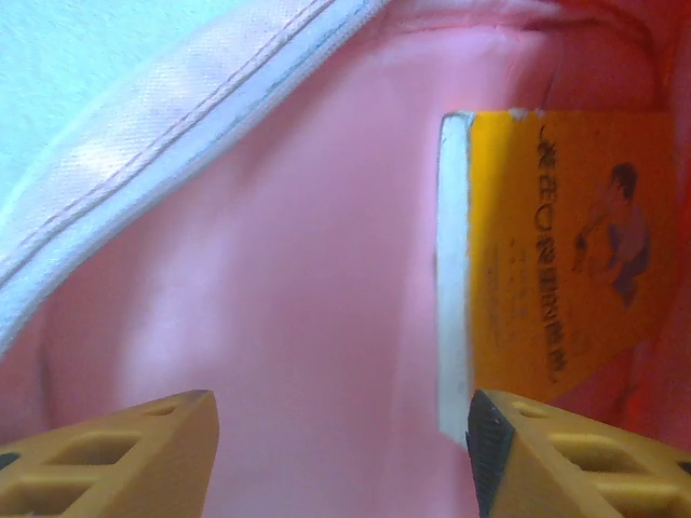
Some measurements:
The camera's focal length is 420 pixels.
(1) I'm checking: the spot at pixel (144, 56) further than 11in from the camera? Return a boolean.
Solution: False
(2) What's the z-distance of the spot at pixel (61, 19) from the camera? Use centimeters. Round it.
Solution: 12cm.
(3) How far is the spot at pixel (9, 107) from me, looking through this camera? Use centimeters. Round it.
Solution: 11cm.
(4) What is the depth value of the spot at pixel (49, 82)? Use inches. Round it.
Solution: 5in.
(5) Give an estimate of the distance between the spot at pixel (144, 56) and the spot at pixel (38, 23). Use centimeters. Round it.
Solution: 3cm.
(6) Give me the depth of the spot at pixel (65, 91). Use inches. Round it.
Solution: 5in.
